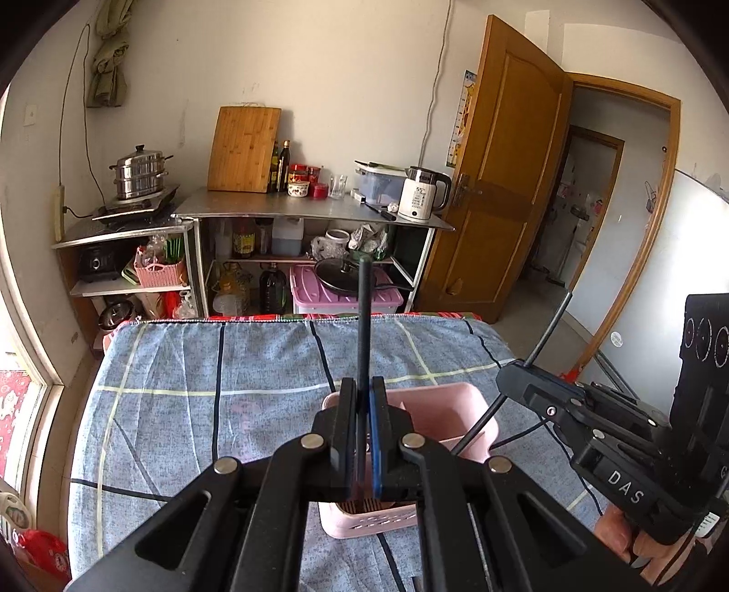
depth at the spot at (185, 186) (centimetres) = 111
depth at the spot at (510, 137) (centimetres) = 109
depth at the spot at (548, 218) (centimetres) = 269
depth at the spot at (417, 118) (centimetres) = 126
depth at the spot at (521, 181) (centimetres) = 128
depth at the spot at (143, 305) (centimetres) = 114
